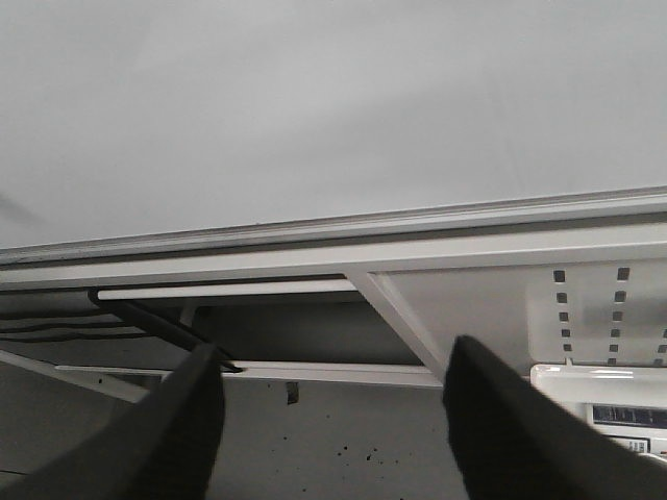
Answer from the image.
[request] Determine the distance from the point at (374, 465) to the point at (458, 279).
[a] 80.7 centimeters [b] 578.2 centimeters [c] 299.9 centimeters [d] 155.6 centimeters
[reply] [a]
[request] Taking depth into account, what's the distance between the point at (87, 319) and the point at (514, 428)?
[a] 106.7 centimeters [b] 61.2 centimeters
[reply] [b]
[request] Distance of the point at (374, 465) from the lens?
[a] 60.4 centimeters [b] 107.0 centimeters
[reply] [b]
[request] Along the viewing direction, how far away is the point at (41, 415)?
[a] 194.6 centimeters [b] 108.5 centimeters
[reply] [b]
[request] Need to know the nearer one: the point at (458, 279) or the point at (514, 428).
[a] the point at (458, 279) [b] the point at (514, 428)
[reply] [b]
